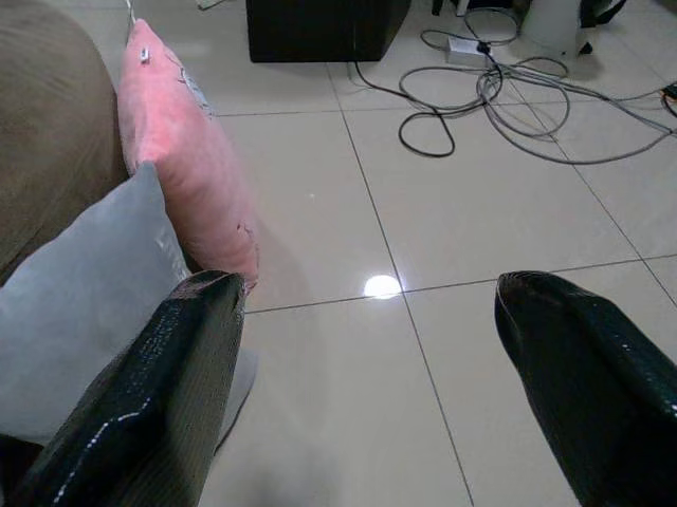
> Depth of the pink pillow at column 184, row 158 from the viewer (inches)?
19.2
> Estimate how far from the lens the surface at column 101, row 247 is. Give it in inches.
14.5
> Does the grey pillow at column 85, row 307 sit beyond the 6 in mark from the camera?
yes
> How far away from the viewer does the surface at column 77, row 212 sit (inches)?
17.8
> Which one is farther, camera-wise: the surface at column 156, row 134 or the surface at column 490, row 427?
surface at column 490, row 427
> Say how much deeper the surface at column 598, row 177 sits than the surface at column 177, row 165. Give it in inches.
21.1
